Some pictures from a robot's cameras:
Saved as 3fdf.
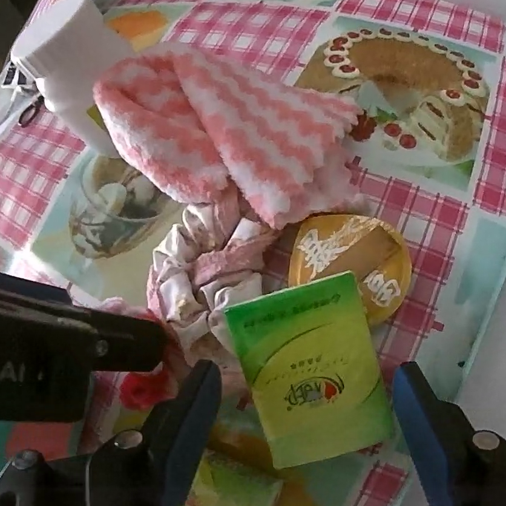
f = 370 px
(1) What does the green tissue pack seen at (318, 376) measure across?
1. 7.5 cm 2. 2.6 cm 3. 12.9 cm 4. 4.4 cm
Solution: 4
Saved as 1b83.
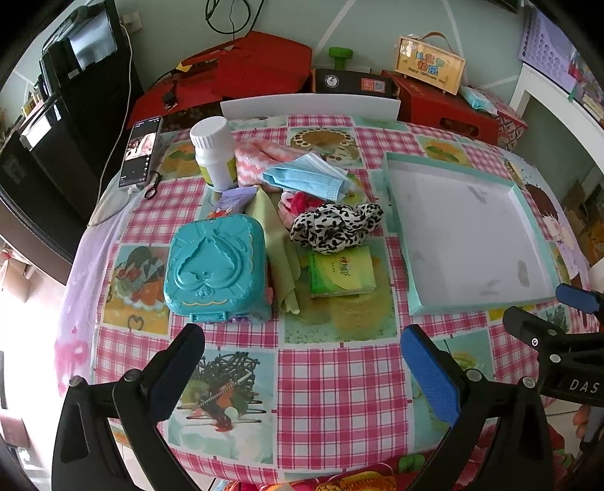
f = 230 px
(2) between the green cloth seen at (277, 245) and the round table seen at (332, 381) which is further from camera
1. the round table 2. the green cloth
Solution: 2
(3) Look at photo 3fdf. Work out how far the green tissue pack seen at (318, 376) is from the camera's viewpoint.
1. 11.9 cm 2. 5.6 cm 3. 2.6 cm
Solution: 1
